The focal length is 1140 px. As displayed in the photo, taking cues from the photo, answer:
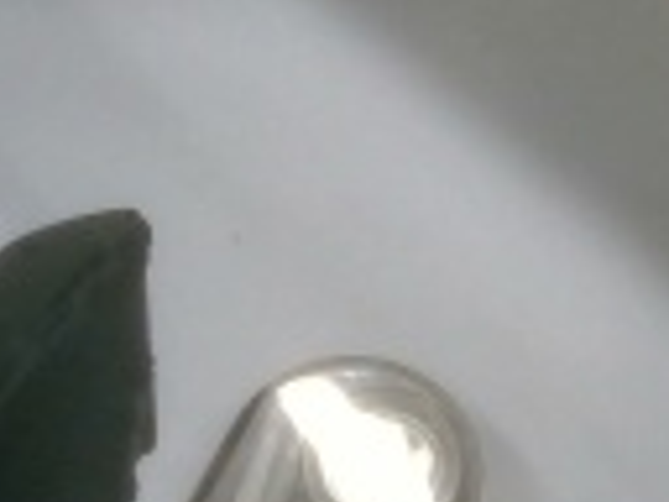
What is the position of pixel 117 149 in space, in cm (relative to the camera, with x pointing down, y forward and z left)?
(-2.1, 24.0, 4.5)

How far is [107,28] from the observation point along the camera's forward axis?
0.862 ft

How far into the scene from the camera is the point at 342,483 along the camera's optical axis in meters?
0.186

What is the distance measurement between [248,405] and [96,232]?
0.350ft

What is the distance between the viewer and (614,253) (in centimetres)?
21.9

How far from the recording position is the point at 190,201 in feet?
0.758

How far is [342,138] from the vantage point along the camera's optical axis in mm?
240

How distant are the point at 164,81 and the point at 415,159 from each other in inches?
2.33

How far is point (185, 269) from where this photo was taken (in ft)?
0.724

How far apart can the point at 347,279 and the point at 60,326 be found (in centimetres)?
13.7

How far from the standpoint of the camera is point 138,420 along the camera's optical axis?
0.098 metres

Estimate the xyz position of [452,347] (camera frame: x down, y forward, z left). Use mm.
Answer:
(18, 208, -22)

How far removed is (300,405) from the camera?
0.650 ft

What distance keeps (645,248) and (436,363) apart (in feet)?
0.162

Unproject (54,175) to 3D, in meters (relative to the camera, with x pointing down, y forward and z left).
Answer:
(-0.016, 0.237, 0.057)

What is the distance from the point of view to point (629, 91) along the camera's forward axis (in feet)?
0.808

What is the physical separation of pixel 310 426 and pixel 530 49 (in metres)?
0.109

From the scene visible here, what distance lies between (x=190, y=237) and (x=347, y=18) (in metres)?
0.071
